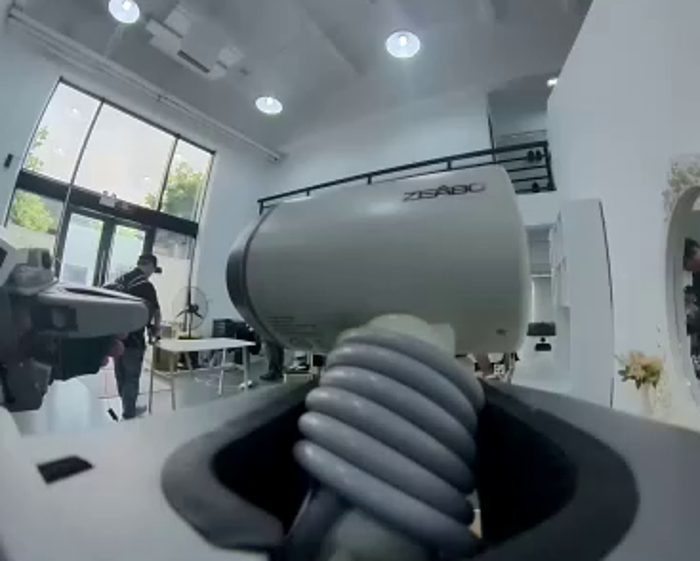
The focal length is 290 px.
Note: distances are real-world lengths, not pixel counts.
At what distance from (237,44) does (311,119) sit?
2187mm

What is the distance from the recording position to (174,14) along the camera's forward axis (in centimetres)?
288.3

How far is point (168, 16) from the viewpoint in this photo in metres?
2.884

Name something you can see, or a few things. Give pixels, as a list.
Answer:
- barrel [386,266]

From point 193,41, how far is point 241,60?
976 mm

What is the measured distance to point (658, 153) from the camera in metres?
0.537

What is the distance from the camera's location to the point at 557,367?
1.847m

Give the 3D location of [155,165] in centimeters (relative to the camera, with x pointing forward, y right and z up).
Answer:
(473.2, -372.4, 202.8)

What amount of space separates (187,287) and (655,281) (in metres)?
6.077

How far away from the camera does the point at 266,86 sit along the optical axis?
4.789 metres

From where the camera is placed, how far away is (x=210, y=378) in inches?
161.45

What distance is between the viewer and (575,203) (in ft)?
4.425

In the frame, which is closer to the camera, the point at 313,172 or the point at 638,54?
the point at 638,54

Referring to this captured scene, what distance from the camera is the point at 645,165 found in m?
0.643

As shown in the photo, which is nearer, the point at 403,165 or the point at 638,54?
the point at 638,54

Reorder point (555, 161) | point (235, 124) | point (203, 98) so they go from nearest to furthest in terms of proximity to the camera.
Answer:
point (555, 161)
point (203, 98)
point (235, 124)

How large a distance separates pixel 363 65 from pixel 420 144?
5.892 ft

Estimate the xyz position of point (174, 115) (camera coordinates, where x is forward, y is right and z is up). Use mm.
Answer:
(4758, -3559, 3077)
